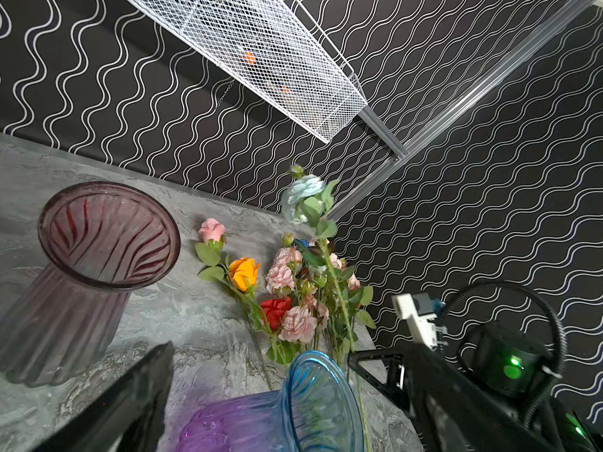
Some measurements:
Turn this picture through a half turn: is the maroon vase then on the left or right of it?

right

In a depth visualization where nearer surfaces are drawn brighter, which would appear brighter, the maroon vase or the orange rose at (244, 267)?

the maroon vase

If a visual-servo error is the maroon vase's pixel position minus the orange rose at (244, 267)'s, does the x part of that error point right or left?

left

First claim: the orange rose at (244, 267) is not nearer the camera than the maroon vase. Second claim: the maroon vase is not nearer the camera than the orange rose at (244, 267). Which is mistaken, the second claim or the first claim?

the second claim

